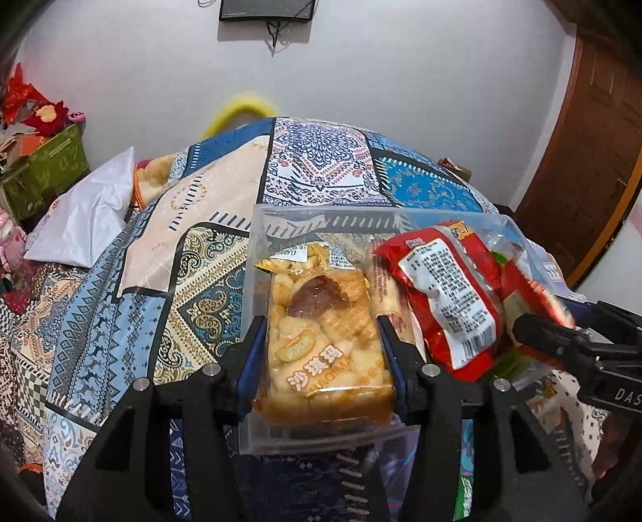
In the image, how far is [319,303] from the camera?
109mm

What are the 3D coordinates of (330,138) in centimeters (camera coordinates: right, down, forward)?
(1.6, -20.1, 37.6)

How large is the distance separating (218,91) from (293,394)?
125.3cm

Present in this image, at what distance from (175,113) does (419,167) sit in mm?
1154

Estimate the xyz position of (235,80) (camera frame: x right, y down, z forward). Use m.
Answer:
(-0.391, -0.819, 0.875)

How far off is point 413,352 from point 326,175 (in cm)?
29.6

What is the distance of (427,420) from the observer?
0.179ft

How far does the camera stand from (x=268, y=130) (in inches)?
15.35

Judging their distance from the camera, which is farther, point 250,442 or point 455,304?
point 455,304

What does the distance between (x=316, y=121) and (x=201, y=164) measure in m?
0.244

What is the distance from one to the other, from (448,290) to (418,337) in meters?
0.034

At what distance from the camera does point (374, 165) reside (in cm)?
37.0

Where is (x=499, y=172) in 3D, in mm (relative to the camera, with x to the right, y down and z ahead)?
(1360, -669, 1458)

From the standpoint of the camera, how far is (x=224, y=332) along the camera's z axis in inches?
7.56

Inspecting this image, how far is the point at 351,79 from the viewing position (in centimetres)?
95.7

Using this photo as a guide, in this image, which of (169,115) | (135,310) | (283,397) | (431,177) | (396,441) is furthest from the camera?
(169,115)

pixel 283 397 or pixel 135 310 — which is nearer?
pixel 283 397

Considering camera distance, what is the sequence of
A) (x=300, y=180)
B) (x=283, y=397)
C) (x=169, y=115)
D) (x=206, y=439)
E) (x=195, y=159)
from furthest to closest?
1. (x=169, y=115)
2. (x=195, y=159)
3. (x=300, y=180)
4. (x=283, y=397)
5. (x=206, y=439)

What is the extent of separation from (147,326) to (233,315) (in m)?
0.080

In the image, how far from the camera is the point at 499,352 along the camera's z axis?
5.18 inches

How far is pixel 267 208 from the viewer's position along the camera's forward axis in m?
0.176

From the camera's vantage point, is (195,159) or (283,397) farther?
(195,159)

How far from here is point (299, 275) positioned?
127mm
